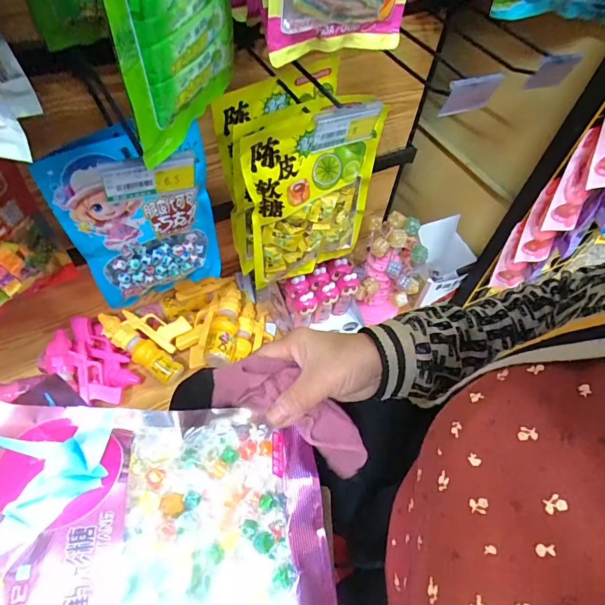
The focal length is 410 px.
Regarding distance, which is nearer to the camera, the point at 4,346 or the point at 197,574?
the point at 197,574

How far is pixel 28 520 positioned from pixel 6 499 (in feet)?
0.065

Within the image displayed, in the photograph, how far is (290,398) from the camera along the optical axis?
0.314 meters

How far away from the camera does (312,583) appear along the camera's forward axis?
0.280 metres

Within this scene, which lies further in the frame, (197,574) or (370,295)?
(370,295)

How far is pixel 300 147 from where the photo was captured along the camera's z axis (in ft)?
1.637

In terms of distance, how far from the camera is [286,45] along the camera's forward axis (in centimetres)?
40.1

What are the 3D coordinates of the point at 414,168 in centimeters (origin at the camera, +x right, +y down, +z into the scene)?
(25.7, -30.6, 93.3)

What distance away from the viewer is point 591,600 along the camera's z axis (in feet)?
0.489

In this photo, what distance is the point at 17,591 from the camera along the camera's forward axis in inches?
8.87

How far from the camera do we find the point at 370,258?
2.728 feet

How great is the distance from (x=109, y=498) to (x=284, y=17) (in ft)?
1.414

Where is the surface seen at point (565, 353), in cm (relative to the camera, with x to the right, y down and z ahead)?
(13.2, 2.6, 20.4)

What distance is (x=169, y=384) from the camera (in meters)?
0.797

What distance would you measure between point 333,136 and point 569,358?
1.064 feet

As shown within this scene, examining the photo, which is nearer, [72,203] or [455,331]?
[455,331]

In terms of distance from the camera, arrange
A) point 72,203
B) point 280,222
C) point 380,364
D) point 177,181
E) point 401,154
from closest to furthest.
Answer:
1. point 380,364
2. point 177,181
3. point 72,203
4. point 280,222
5. point 401,154

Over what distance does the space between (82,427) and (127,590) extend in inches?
4.17

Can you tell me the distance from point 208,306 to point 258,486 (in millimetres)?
615

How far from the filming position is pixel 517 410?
0.674 feet

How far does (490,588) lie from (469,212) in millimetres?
968

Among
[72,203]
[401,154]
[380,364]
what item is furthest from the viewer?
[401,154]

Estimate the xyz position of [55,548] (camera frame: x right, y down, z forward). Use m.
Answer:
(-0.144, 0.143, 0.237)
